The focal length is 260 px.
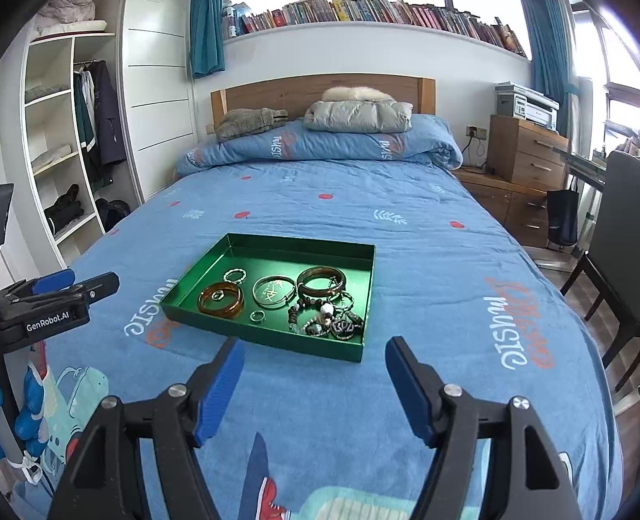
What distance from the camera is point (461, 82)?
47.92 inches

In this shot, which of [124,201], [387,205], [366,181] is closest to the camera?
[387,205]

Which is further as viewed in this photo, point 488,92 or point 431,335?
point 488,92

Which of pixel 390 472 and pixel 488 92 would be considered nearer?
pixel 390 472

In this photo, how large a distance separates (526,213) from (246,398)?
71.86 inches

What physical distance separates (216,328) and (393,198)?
639 mm

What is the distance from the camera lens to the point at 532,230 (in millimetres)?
1300

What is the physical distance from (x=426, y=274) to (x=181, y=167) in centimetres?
140.9

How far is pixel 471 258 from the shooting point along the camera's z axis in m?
0.452

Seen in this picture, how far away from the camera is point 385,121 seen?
1.074 meters

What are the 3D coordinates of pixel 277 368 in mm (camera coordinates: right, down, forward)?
(-49, 126, 273)

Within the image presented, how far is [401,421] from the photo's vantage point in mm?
211

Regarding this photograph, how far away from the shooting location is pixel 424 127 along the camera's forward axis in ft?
3.692

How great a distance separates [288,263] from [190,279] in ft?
0.577

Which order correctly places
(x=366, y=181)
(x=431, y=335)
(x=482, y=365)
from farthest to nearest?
(x=366, y=181), (x=431, y=335), (x=482, y=365)

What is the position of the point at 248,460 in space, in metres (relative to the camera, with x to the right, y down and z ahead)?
(-0.069, 0.191, 0.181)

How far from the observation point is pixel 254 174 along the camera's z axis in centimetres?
103.6

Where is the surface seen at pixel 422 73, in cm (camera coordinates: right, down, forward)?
(68.5, -124.4, 125.1)

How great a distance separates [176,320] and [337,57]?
5.773 feet

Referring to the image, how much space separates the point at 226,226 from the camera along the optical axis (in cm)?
60.5

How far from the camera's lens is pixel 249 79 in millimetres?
1434

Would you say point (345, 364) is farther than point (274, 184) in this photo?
No

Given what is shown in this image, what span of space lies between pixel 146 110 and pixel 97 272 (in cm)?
129.1
